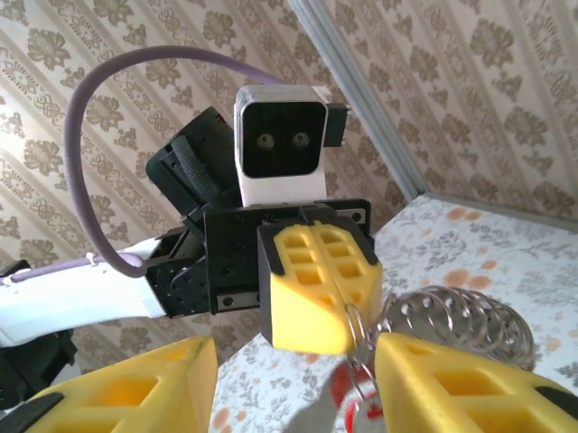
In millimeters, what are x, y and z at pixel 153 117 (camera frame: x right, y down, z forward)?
(-279, -200, 711)

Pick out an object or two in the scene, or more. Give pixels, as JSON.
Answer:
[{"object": "red-headed key", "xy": [340, 397]}]

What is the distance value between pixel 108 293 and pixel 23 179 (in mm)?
522

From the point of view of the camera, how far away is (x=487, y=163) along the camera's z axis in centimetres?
64.0

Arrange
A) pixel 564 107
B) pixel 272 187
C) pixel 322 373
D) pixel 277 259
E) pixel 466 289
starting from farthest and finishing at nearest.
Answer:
pixel 322 373 → pixel 466 289 → pixel 564 107 → pixel 272 187 → pixel 277 259

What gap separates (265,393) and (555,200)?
23.35 inches

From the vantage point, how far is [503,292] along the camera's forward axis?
509 millimetres

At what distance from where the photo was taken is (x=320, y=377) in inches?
23.32

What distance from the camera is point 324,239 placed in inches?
6.92

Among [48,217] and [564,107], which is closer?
[564,107]

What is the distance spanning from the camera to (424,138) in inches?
29.59

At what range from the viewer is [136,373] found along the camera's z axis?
7.0 cm

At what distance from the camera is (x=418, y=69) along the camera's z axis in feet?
2.038

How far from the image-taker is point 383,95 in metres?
0.768

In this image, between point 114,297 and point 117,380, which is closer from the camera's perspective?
point 117,380

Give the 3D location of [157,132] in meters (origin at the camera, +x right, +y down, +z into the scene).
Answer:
(-0.274, -0.172, 0.719)

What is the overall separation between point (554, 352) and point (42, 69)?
904 millimetres

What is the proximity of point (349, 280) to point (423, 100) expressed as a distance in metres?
0.622
